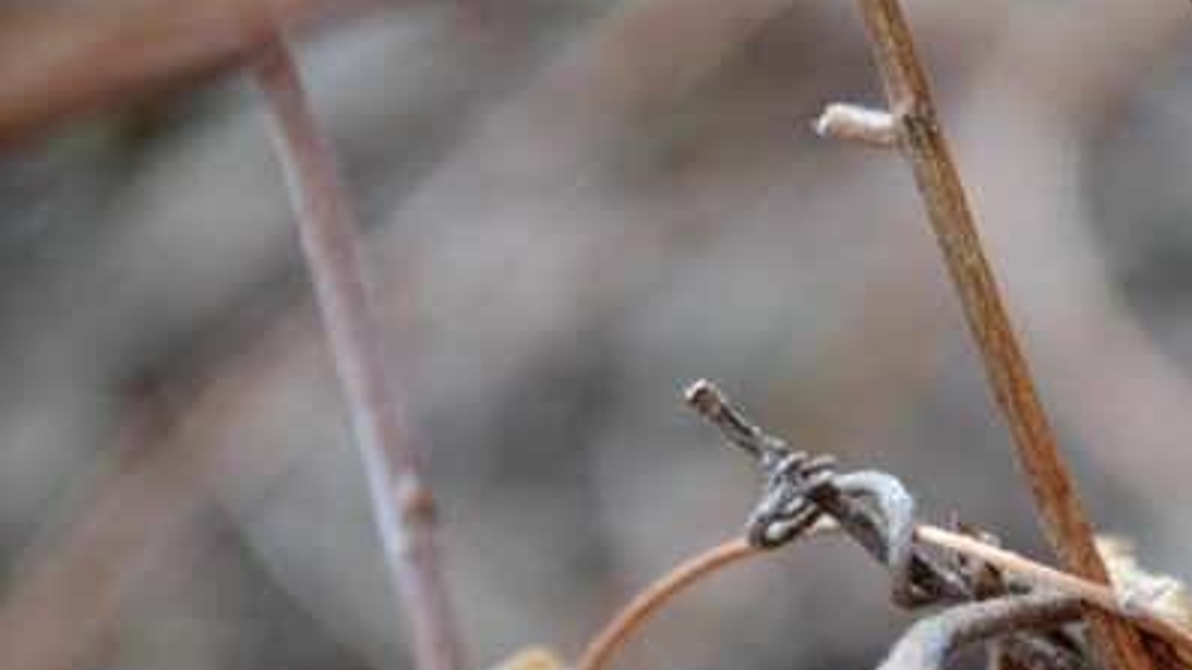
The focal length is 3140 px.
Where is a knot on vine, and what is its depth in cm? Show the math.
Location: (830, 497)
Edge pixels: (686, 398), (965, 596)
Size in pixels = √((965 − 686)² + (596 − 398)²) = 342 px
Physical size ≈ 2.4 cm
Depth = focal length × physical size ÷ size in pixels = 3140 × 2.4 ÷ 342 = 22.0 cm
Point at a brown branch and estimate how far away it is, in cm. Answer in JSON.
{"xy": [611, 647], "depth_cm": 23.0}
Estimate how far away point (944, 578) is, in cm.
22.7
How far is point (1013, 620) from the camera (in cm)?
21.8
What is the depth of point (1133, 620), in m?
0.22
